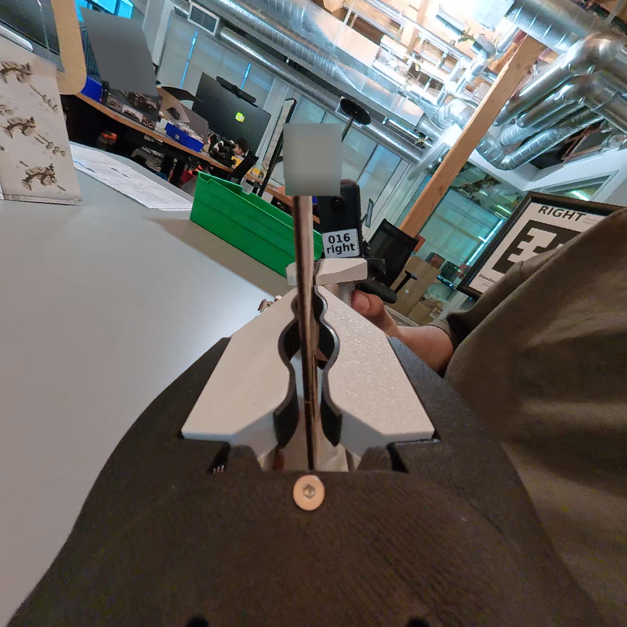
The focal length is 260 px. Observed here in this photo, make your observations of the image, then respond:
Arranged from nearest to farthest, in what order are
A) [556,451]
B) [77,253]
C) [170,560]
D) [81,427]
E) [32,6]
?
[170,560], [81,427], [556,451], [77,253], [32,6]

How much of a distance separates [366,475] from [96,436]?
0.174 meters

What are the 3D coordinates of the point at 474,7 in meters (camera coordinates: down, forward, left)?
(-2.263, 1.943, -1.188)

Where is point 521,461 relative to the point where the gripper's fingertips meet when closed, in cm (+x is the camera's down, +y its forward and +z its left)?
(14.0, 7.0, -17.6)

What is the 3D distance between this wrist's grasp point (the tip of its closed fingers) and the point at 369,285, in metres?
0.752

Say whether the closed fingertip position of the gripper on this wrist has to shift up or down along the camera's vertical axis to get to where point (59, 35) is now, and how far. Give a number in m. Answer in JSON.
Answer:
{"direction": "up", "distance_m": 0.352}

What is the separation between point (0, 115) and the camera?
0.946ft

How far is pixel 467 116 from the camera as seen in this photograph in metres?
3.290

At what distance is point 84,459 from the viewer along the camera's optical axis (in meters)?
0.141

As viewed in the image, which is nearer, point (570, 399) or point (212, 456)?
point (212, 456)

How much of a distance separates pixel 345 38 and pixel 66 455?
544.5cm

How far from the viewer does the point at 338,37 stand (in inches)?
148.68

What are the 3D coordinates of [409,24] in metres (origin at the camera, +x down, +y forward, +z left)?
(-3.524, 3.209, -1.173)

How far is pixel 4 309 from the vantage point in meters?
0.189

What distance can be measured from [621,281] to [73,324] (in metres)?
0.465

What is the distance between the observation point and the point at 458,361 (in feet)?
1.062

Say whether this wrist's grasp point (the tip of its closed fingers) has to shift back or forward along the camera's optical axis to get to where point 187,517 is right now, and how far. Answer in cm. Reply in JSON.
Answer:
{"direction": "back", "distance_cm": 10.6}

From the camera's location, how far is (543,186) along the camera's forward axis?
3278 millimetres

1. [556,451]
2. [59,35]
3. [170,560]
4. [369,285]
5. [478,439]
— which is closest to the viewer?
[170,560]

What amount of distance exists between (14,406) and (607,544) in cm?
35.4

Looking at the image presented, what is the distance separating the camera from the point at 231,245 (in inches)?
23.22

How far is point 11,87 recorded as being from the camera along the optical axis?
11.59 inches

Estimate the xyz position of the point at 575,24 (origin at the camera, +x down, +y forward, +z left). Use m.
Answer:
(-1.986, 1.811, -1.802)

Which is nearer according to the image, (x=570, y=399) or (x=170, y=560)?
(x=170, y=560)

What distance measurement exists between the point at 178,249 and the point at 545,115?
337.8cm

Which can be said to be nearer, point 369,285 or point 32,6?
point 32,6

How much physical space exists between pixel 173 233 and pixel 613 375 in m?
0.587
